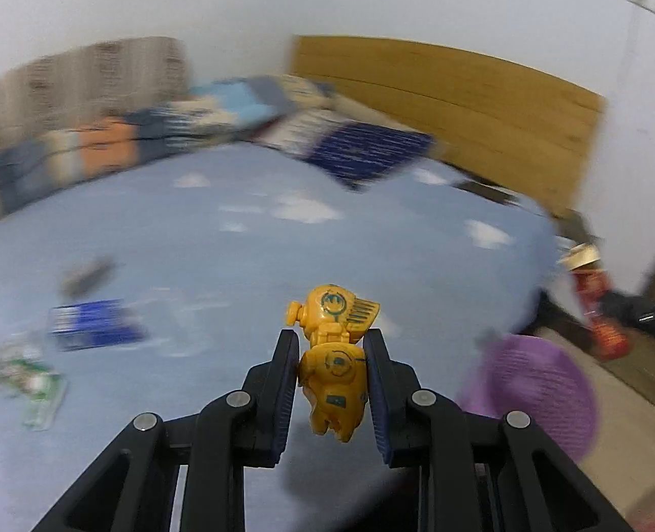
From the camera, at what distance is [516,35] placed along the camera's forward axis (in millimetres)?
623

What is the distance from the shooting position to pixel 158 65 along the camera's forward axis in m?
0.793

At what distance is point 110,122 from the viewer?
0.669m

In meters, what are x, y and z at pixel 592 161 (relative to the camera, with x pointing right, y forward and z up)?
(0.779, 0.632, 0.302)

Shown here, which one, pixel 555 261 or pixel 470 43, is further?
pixel 470 43

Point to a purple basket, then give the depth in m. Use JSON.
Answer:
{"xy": [531, 391], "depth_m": 0.389}

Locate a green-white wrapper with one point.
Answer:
(27, 376)

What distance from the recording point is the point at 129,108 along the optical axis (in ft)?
2.589

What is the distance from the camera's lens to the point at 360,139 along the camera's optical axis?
0.816 meters

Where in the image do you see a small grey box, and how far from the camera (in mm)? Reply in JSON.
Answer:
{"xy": [86, 275], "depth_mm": 337}

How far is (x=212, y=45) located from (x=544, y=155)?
4.249ft

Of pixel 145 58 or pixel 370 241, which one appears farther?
pixel 145 58

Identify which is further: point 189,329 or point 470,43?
point 470,43

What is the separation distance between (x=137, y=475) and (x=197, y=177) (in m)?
0.779

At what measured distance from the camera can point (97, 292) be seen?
0.359 metres

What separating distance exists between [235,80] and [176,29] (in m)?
0.364

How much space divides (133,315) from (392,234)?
447 millimetres

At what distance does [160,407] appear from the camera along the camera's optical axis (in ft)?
0.845

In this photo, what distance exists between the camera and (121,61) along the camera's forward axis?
71.3 centimetres

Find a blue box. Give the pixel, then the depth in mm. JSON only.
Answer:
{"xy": [93, 330], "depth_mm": 278}

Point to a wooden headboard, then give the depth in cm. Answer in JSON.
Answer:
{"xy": [459, 107], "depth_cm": 83.2}

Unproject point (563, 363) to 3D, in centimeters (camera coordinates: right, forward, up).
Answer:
(35.0, 35.1, -14.7)

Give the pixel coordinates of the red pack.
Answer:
[609,339]
